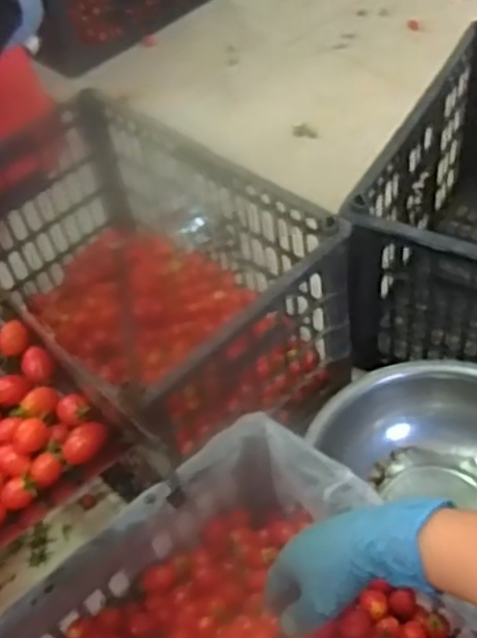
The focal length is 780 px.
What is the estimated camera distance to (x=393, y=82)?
1639 millimetres

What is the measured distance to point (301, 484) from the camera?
691 mm

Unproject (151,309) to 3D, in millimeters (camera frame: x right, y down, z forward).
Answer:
(-114, -9, 1064)

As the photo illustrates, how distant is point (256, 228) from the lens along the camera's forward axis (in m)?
0.997

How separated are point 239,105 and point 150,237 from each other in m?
0.568

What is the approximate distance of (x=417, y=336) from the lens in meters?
1.031

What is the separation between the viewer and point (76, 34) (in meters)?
1.704

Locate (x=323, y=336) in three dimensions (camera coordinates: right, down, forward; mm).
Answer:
(112, 24, 1015)

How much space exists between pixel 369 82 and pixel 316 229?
0.809 metres

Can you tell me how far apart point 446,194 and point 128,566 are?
831mm

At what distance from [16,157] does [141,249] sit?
20.6 cm

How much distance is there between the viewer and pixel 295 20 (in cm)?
180.6

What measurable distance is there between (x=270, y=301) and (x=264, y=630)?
34.0 centimetres

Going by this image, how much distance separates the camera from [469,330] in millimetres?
993

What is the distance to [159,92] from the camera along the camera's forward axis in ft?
5.303

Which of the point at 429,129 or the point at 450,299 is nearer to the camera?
the point at 450,299

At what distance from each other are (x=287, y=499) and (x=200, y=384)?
182 mm

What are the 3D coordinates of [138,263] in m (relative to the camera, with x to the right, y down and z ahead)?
(-0.138, -0.074, 1.127)

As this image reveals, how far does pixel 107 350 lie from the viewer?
1.090m
